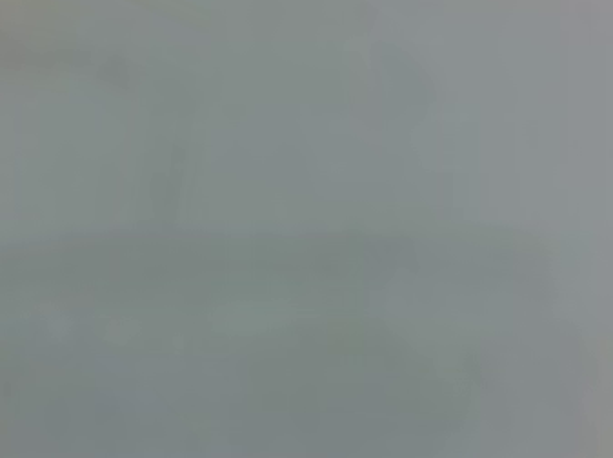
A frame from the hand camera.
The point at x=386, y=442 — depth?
19.9 inches

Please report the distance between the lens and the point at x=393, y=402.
20.4 inches

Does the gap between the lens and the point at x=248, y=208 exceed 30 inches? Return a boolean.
false

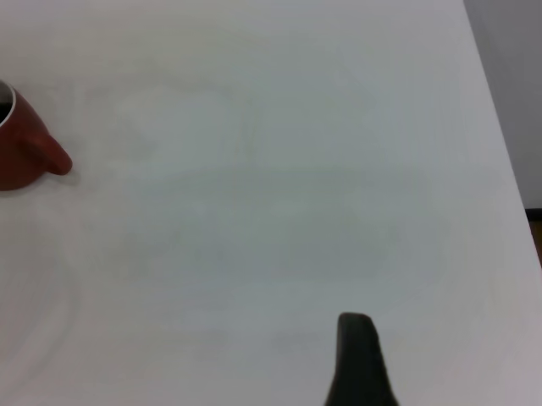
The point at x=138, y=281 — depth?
19.4 inches

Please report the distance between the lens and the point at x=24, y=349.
18.1 inches

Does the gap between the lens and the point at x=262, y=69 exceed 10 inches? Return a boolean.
true

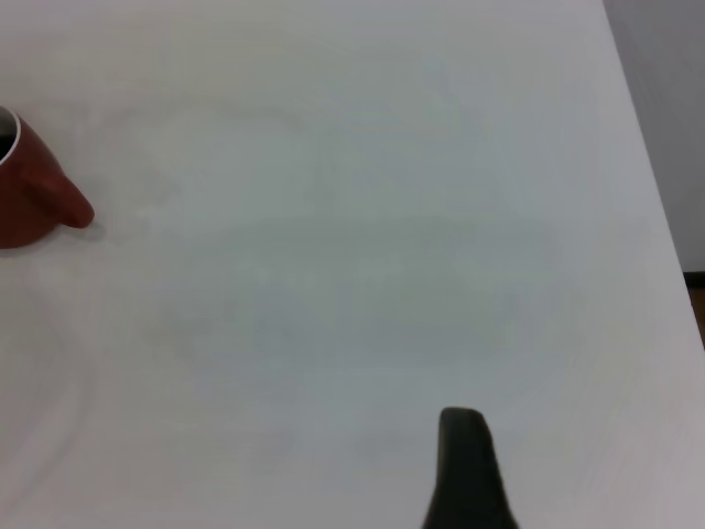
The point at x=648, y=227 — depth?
22.1 inches

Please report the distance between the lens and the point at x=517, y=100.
24.7 inches

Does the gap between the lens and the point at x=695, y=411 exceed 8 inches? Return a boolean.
true

